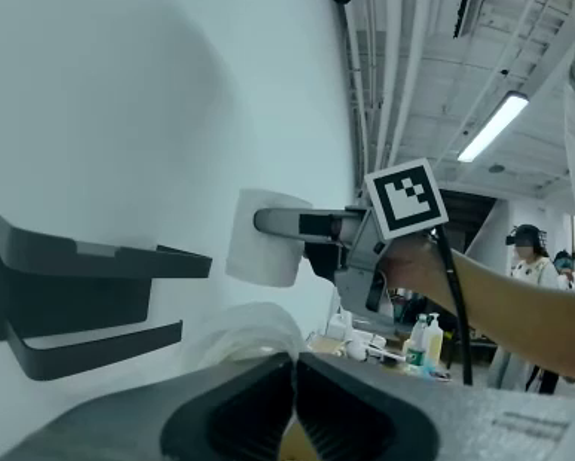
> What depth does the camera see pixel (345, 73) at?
139.3 cm
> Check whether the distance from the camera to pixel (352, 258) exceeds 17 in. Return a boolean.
False
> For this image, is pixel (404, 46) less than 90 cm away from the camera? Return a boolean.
False
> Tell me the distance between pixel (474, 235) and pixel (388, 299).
417.3 cm
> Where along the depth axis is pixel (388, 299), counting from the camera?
22.6 cm
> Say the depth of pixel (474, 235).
312.5 cm
